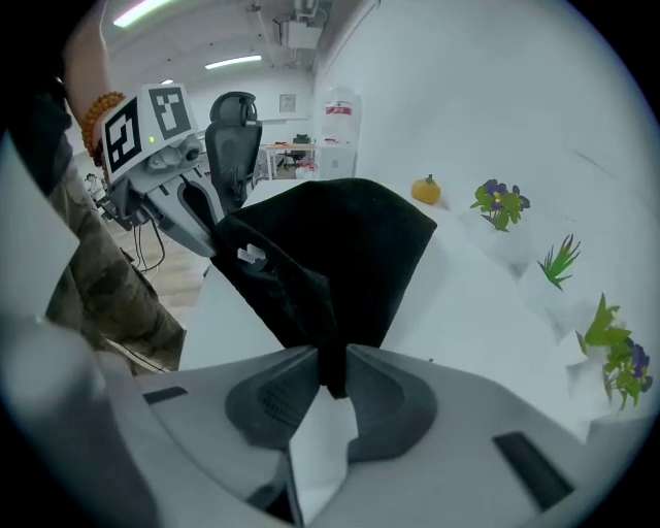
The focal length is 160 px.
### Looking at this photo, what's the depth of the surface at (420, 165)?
~51.8cm

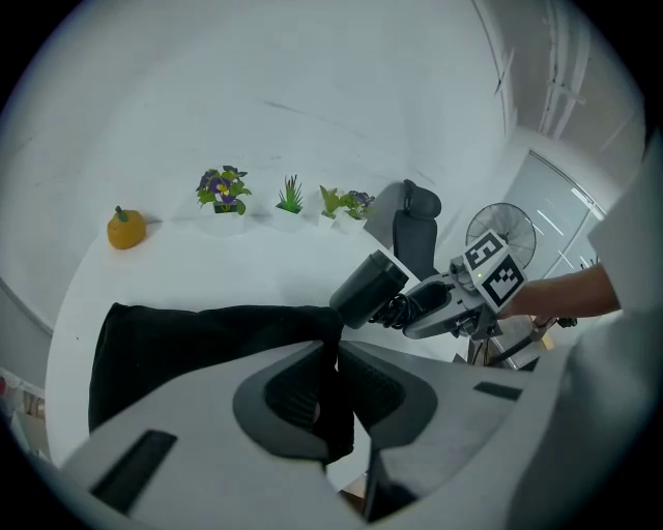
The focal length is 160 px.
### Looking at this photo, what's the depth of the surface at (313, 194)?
~50.2cm

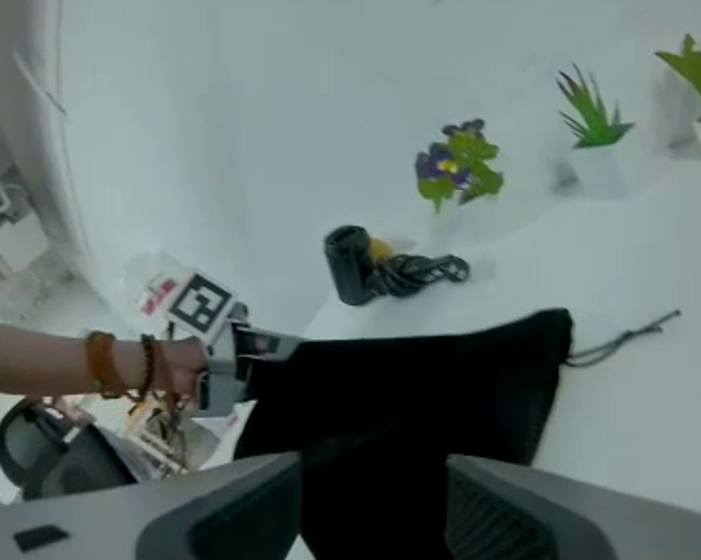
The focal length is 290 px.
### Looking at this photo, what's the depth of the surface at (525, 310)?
~23.7cm

